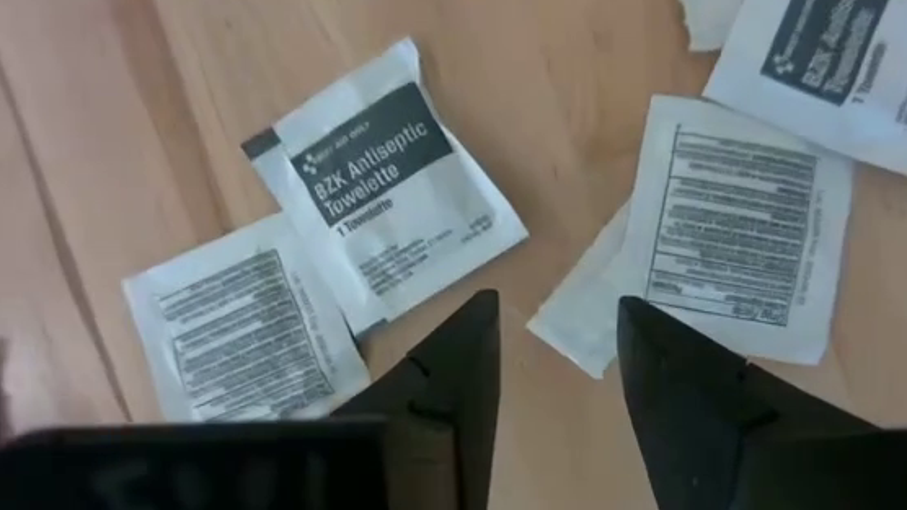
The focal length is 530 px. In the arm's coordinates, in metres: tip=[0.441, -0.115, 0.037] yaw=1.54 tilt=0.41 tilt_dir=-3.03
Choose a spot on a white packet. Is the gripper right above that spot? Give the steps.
White packet: at (402, 214)
Where the gripper would land: (563, 307)
Gap right in the picture ≈ -0.039 m
Gap up in the picture ≈ 0.022 m
Picture right, in the arm's axes = (cos(yaw), sin(yaw)) = (cos(1.54), sin(1.54)) = (0.031, 1.000)
Picture up, in the arm's axes = (-sin(yaw), cos(yaw)) = (-1.000, 0.031)
Move = gap right × picture right + gap up × picture up = -0.039 × (0.031, 1.000) + 0.022 × (-1.000, 0.031) = (-0.023, -0.038) m
New position = tip + move = (0.441, -0.115) + (-0.023, -0.038) = (0.418, -0.153) m
Length of the move = √((-0.023)² + (-0.038)²) = 0.044 m
Lined up (within 0.02 m)? 0.044 ≥ 0.02, so no
